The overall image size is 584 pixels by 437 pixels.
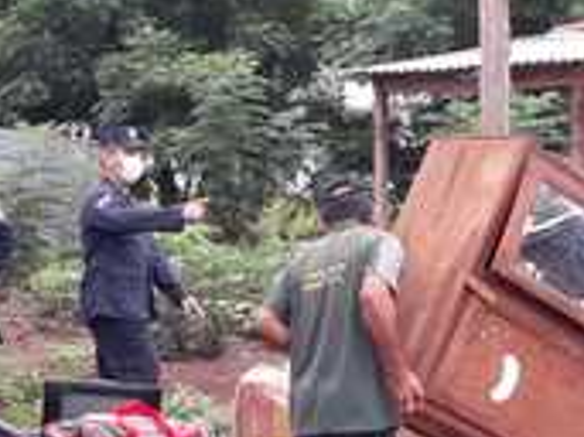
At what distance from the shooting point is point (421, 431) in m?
5.60

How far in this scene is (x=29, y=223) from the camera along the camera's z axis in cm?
1542

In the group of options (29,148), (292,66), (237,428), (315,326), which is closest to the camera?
(315,326)

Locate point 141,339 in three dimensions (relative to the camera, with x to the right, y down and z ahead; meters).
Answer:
(-0.70, 0.57, 7.68)

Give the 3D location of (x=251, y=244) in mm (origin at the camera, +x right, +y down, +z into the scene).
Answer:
(-413, 256, 16523)

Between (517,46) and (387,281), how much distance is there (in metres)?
7.14

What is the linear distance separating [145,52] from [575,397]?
1175cm

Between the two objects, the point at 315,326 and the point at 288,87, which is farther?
the point at 288,87

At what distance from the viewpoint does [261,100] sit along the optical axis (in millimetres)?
16569

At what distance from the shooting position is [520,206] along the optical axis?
224 inches

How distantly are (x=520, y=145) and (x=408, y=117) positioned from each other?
11.7 meters

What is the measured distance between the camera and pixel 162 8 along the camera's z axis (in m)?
18.4

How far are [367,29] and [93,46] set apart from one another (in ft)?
9.80

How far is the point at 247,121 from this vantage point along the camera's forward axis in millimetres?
16052

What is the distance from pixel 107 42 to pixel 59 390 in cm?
1271

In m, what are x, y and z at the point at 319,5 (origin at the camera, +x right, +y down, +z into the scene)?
(0.30, -2.44, 19.12)

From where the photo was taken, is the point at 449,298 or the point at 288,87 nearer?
the point at 449,298

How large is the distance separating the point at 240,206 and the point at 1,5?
4.36 m

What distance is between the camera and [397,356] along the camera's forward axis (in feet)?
16.8

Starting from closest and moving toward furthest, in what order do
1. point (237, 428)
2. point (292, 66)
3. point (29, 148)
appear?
1. point (237, 428)
2. point (29, 148)
3. point (292, 66)

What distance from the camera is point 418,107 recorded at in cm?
1749

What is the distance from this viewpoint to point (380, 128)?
440 inches
